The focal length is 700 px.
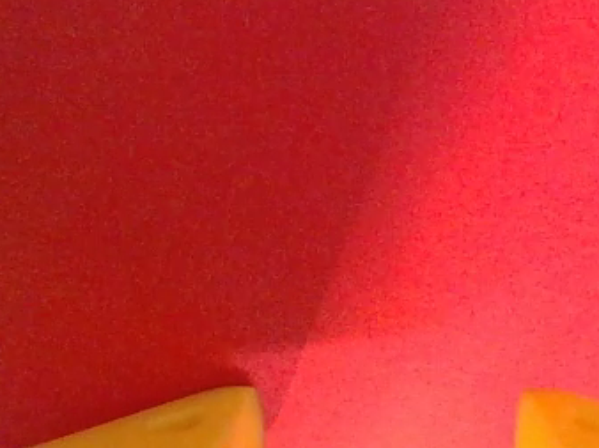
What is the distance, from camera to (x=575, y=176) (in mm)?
102

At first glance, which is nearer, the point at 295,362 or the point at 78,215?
the point at 78,215

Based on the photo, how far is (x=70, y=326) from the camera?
3.14 inches

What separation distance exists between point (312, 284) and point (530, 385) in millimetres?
52

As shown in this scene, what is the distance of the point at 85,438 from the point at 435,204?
50mm

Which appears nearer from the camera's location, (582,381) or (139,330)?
(139,330)

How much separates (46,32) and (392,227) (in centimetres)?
4.8

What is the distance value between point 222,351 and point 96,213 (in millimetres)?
25

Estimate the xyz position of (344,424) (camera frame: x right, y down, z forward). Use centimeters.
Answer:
(0.7, 2.9, 10.4)

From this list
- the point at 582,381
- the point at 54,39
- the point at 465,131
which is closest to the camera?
the point at 54,39

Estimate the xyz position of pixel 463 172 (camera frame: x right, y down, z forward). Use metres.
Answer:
(0.022, -0.007, 0.093)

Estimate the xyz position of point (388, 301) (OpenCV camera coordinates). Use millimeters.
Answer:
(13, 11, 97)

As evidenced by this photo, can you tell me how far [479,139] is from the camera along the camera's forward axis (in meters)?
0.092

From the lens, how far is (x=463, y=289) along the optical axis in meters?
0.103

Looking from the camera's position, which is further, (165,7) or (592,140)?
(592,140)

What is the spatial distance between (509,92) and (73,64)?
0.054 m

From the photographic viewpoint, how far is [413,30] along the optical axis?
0.264 ft

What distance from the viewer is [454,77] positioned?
8.6 centimetres

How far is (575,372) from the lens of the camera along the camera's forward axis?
0.404 feet

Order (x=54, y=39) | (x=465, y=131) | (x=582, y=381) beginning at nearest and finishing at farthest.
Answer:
1. (x=54, y=39)
2. (x=465, y=131)
3. (x=582, y=381)

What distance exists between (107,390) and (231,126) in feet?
0.112

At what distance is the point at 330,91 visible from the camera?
7.9 cm

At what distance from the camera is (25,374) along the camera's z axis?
80mm
